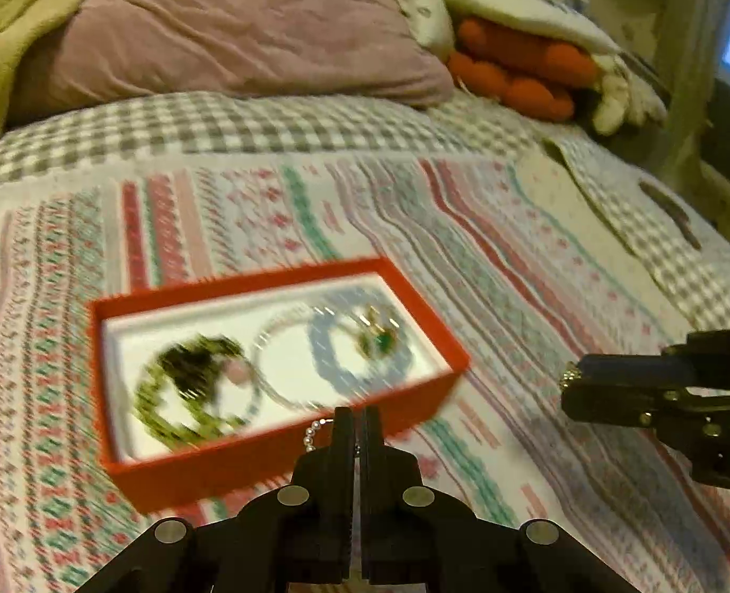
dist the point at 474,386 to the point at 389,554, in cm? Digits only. 19.4
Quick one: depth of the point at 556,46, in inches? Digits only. 23.8
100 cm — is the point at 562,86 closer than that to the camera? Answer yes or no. Yes.
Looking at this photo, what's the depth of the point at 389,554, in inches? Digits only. 2.5
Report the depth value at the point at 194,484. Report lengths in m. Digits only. 0.143
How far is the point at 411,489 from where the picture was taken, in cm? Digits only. 7.6
